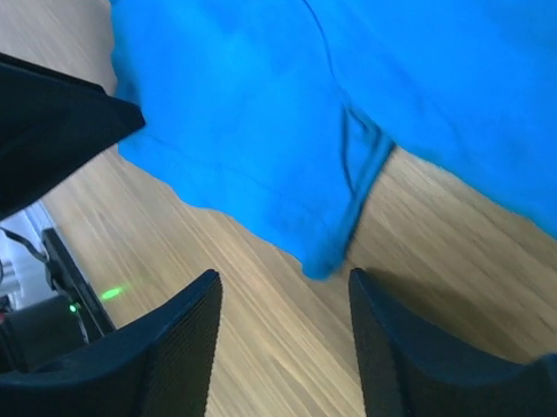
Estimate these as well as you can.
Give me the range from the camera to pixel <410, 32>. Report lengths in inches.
Its depth is about 4.1 inches.
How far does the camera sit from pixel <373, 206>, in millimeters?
Roughly 130 millimeters.
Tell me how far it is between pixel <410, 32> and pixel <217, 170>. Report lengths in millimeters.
That's roughly 101 millimeters.
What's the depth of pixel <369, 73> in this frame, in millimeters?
About 116 millimeters.
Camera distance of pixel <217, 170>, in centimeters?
That's 18.5 centimeters.
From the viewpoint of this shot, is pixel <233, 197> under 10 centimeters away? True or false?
False
